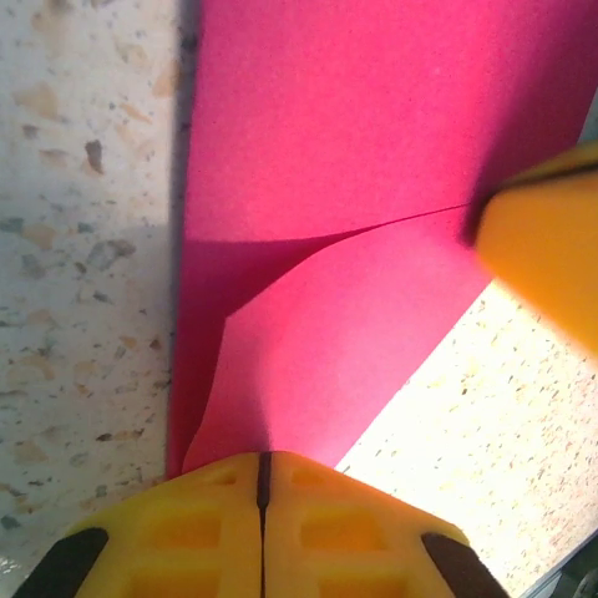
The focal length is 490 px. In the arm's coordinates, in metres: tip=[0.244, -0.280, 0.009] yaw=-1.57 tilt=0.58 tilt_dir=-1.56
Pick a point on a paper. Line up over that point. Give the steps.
Paper: at (381, 151)
Spot straight below the gripper: (259, 471)
Offset right in the image: about 0.022 m
Offset up in the image: about 0.059 m
Image right, in the arm's axes = (cos(yaw), sin(yaw)) = (cos(-1.57), sin(-1.57)) = (0.001, -1.000)
Image up, in the arm's axes = (-sin(yaw), cos(yaw)) = (1.000, 0.001)
Move = offset right * image right + offset up * image up = 0.022 * (0.001, -1.000) + 0.059 * (1.000, 0.001) = (0.059, -0.022) m
New position = tip + move = (0.244, -0.280) + (0.059, -0.022) = (0.303, -0.302) m
Distance to move = sqrt(0.059^2 + (-0.022)^2) = 0.063 m
Already lined up (within 0.02 m)? 0.063 >= 0.02, so no
